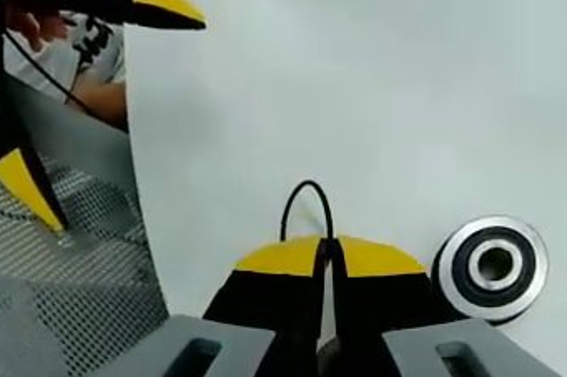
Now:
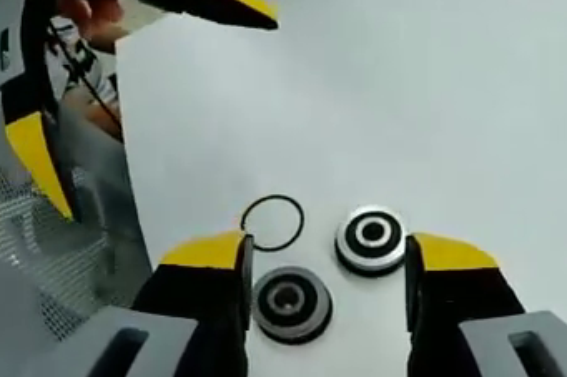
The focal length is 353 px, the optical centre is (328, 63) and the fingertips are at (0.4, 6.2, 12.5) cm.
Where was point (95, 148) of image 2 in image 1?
[92, 143]
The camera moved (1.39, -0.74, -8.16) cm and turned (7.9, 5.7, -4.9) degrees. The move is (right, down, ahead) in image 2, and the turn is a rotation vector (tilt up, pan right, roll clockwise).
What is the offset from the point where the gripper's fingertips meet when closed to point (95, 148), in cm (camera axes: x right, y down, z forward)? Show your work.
In image 1: (92, 143)
Lens distortion: large, but it mostly cancels out here
Corrected for the turn = (92, 143) rotated by (-7.9, -5.7, 4.9) degrees = (17, 180)
Parallax in x = 17 - 95 = -78 px
Pixels from centre = 17 - 328 = -311 px
Depth = (focal length * move right - pixels from centre * move ahead) / parallax = (353 * 1.39 - (-311) * (-8.16)) / (-78) = (490.67 - 2537.76) / (-78) = -2047.09 / (-78) = 26.2 cm
Right of the camera: about -21.1 cm
Down from the camera: about 7.7 cm
Offset = (right, down, depth) - fingertips = (-21.1, 7.7, 26.2) - (0.4, 6.2, 12.5) = (-21.5, 1.5, 13.7) cm
Is that point where the fingertips would close? no
